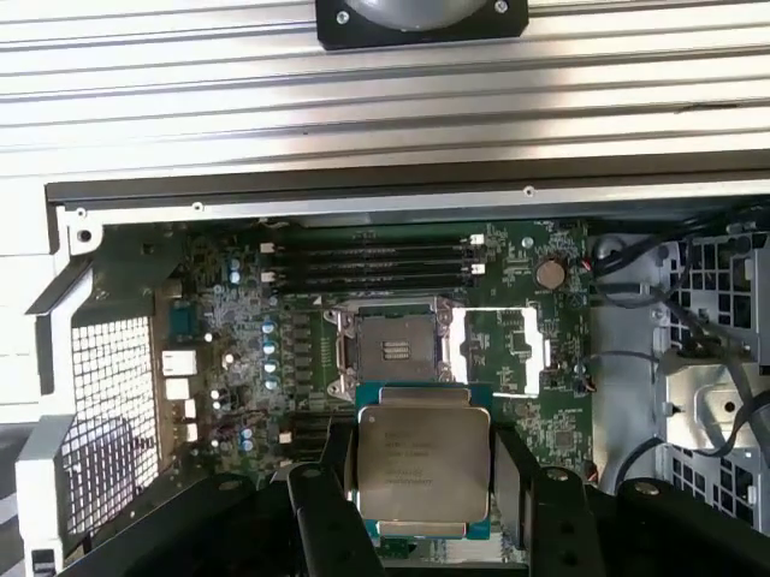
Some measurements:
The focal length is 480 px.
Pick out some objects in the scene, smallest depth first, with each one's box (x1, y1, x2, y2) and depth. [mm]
1. black cable: [615, 391, 770, 493]; 249 mm
2. black cable: [592, 203, 769, 278]; 323 mm
3. green motherboard: [179, 221, 592, 483]; 351 mm

